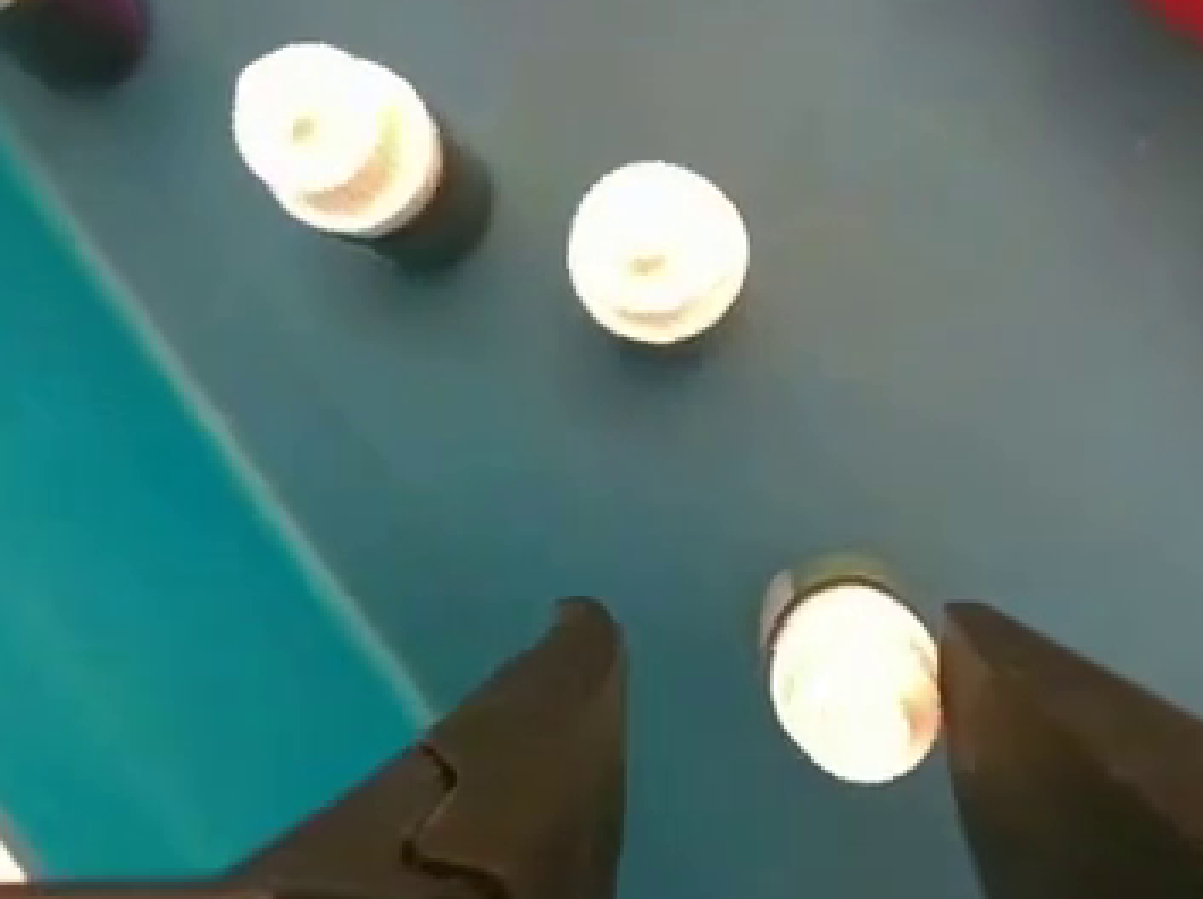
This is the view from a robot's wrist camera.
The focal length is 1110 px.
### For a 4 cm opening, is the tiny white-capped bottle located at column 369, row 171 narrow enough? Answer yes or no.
Yes.

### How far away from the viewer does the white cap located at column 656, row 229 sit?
~10.6 cm.

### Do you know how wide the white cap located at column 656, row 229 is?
~1.8 cm.

